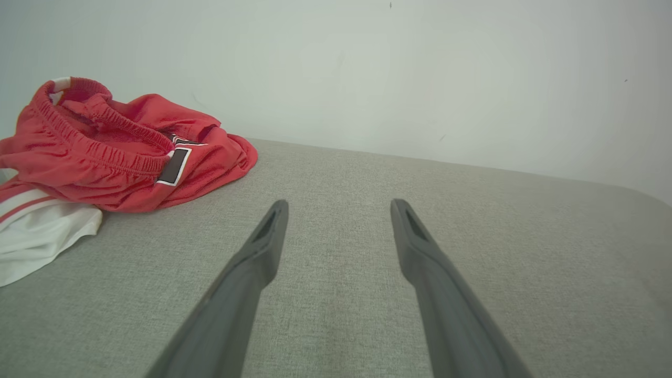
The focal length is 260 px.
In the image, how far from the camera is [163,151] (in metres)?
0.290

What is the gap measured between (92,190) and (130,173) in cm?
3.8

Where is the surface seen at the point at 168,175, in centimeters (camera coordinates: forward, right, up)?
(26.1, -17.5, 2.7)

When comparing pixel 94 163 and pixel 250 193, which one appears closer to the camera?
pixel 94 163

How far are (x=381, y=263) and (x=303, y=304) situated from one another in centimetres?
8.1

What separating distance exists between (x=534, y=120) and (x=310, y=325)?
71.1 centimetres

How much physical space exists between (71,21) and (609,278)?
1.005 m

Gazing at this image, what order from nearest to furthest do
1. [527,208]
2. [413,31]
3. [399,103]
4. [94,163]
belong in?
[94,163] → [527,208] → [413,31] → [399,103]

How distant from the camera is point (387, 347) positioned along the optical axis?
18.5 cm

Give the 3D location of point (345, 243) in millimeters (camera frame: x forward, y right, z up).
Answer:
(254, 8, -42)

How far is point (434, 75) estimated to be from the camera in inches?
22.08

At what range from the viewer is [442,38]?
0.523 metres

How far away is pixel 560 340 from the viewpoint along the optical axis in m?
0.200

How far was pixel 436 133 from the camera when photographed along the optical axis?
2.059 feet

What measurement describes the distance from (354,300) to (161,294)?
153mm

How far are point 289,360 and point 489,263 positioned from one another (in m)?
0.209

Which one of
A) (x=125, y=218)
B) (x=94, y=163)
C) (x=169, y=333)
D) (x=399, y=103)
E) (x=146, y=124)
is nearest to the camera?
(x=169, y=333)

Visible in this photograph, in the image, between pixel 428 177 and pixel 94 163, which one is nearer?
pixel 94 163

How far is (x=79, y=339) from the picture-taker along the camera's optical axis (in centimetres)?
16.5

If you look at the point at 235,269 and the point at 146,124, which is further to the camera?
the point at 146,124

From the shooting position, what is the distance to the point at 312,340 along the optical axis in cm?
18.3

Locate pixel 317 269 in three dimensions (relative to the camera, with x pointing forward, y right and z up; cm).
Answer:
(22.8, -1.8, -6.1)

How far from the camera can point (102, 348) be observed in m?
0.164
